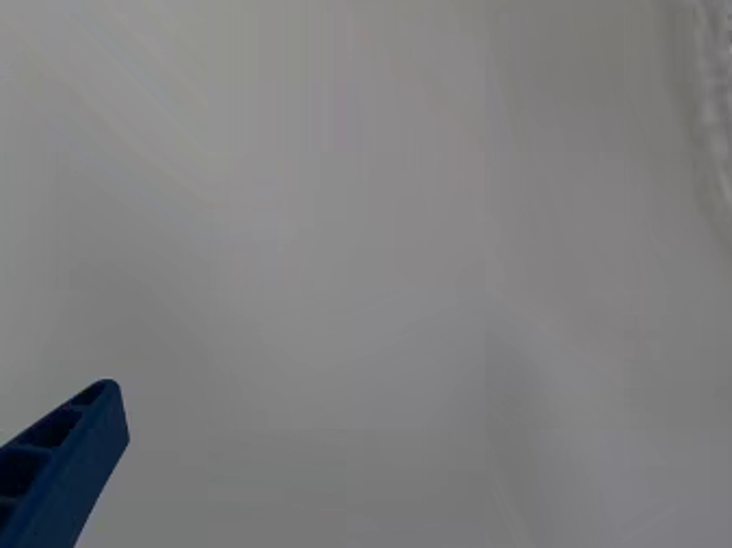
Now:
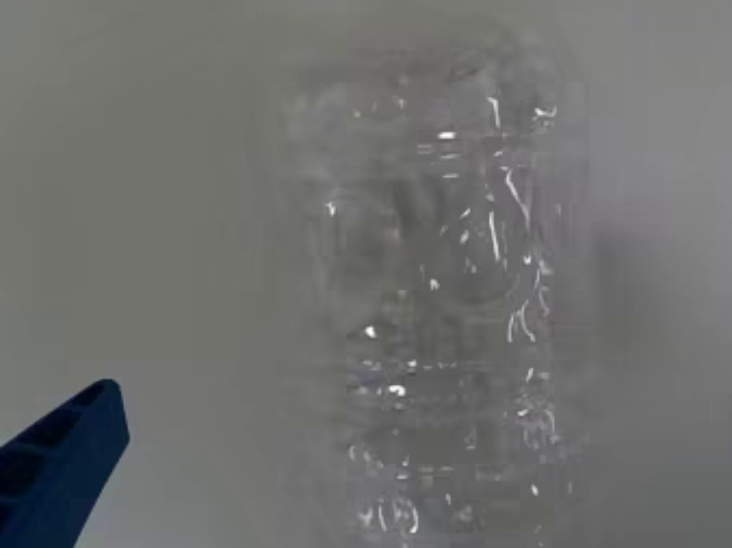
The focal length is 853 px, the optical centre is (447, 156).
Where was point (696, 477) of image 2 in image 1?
out of view
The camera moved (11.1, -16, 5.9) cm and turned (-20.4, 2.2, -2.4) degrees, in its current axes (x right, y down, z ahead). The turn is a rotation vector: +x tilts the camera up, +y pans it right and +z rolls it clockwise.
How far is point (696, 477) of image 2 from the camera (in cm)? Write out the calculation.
Same point in image 1: out of view, so can't triangulate
Depth by eye ~ 19.4 cm
